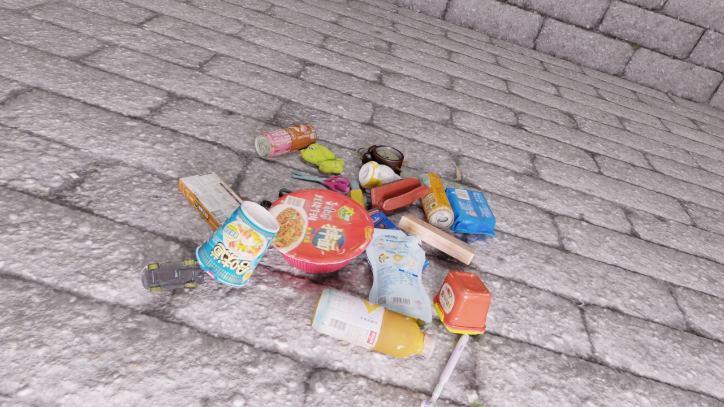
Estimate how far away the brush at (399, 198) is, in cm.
110.6
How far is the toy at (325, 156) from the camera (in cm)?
119.0
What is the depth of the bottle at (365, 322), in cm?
79.2
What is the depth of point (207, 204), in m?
0.950
